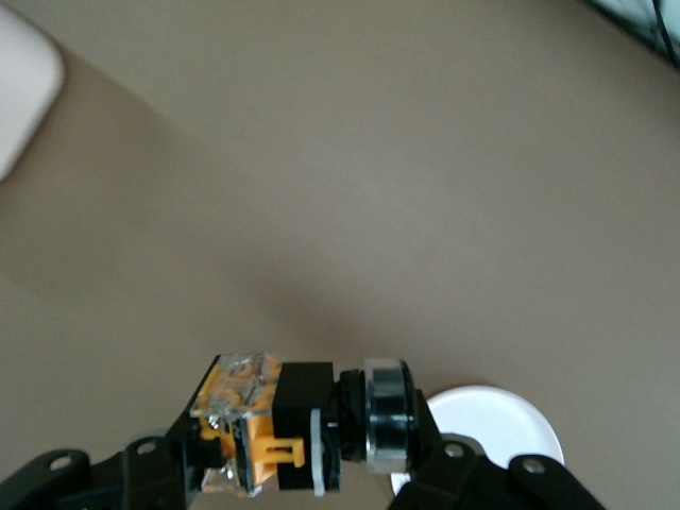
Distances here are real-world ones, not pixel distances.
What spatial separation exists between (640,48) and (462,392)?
41.8cm

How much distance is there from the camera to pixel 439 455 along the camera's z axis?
109mm

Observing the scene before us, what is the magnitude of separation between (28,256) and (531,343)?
0.582 m

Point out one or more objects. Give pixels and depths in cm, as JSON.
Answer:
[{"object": "switch", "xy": [278, 422], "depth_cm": 11.4}, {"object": "plate", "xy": [499, 415], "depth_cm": 45.3}]

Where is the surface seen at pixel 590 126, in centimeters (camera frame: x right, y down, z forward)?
(26.9, -14.1, 44.3)

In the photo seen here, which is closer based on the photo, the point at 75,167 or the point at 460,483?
the point at 460,483

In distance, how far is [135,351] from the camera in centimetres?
47.0

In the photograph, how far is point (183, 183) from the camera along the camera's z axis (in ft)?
1.521

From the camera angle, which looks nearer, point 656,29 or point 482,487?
point 482,487

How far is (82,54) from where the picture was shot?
1.519 feet

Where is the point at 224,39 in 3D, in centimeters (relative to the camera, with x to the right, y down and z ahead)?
(-13.2, -24.3, 45.7)

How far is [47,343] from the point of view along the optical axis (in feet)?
1.555

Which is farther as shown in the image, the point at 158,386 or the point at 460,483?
the point at 158,386

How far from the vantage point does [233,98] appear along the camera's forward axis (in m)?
0.459

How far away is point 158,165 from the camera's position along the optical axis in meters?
0.464

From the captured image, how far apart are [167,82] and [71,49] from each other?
11.7 cm

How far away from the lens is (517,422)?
0.452 m

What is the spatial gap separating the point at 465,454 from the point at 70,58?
22.29 inches
